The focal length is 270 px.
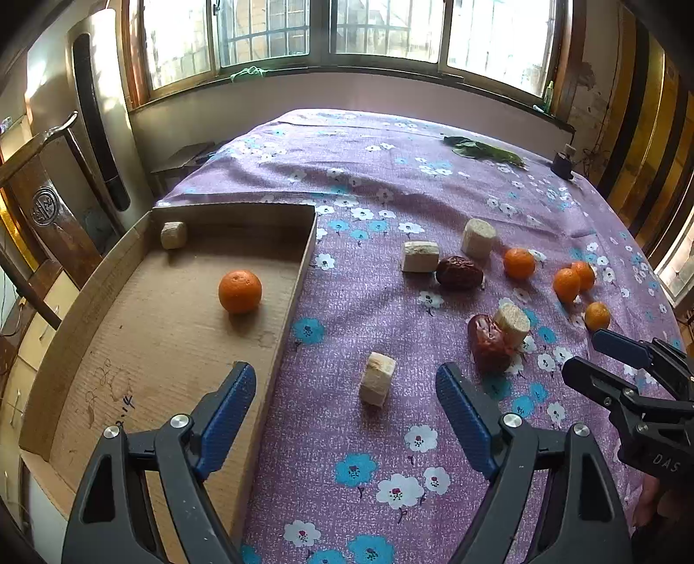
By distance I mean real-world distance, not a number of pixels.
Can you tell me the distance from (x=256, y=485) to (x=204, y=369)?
8.6 cm

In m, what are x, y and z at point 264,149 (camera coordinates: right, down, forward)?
(-0.150, -0.261, 0.421)

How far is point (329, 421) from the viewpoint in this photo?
0.500ft

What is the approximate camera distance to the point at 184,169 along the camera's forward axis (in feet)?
3.601

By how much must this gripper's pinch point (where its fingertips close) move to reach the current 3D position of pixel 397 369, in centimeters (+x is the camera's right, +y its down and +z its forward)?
(3.5, 1.9, 4.8)

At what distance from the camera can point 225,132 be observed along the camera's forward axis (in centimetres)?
124.3

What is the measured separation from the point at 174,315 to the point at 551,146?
163.6 cm

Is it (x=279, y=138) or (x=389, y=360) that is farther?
(x=279, y=138)

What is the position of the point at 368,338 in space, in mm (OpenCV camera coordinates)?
(16, 33, 191)

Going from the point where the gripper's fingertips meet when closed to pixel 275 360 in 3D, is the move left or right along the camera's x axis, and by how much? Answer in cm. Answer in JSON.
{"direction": "left", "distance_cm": 3.9}

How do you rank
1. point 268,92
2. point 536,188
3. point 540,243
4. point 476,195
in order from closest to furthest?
point 540,243
point 476,195
point 536,188
point 268,92

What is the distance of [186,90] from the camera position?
102.3 centimetres

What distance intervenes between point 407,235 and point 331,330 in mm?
134

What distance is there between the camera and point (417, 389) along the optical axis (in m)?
0.165

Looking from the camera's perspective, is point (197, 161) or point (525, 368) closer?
point (525, 368)

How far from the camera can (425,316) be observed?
205 mm

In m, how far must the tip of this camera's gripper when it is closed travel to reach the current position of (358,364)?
0.050

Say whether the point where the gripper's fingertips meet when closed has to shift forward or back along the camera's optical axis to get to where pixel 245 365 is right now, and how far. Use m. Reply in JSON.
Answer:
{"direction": "back", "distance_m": 0.025}

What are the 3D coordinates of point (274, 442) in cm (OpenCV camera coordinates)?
(-4.4, 9.2, 14.1)

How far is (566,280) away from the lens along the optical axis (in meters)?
0.203

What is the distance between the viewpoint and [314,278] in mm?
229

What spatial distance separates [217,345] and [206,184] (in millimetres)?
276

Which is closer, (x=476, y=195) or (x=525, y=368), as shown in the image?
(x=525, y=368)

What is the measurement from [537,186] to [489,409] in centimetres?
52.4

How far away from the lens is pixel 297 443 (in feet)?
0.468

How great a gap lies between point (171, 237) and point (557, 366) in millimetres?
391

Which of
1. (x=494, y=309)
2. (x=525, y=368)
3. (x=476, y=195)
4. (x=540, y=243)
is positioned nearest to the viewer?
(x=525, y=368)
